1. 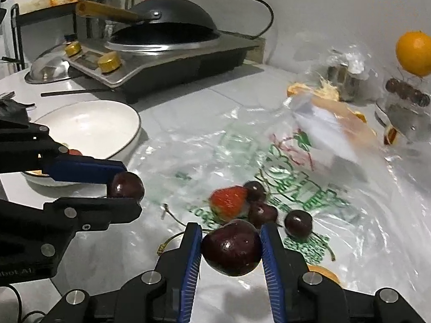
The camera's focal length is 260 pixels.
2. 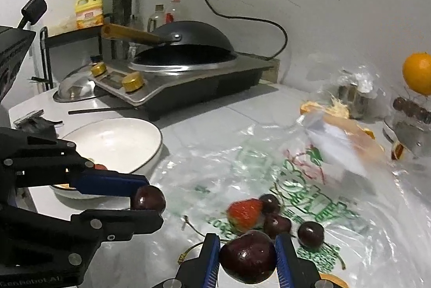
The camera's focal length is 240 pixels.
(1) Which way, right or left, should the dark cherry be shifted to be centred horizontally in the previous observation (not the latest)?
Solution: left
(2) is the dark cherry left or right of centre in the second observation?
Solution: right
